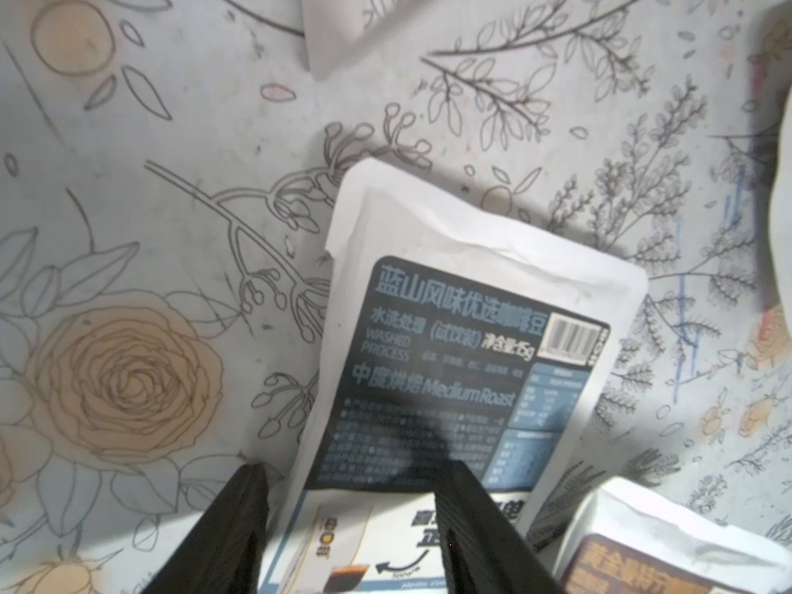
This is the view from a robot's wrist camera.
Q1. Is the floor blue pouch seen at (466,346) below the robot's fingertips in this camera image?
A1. No.

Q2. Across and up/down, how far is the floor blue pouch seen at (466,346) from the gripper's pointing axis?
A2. You'd move 1.2 in right and 1.2 in up.

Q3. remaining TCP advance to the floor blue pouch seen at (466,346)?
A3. 0.4 in or so.

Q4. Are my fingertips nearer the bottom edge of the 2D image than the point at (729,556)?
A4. No.

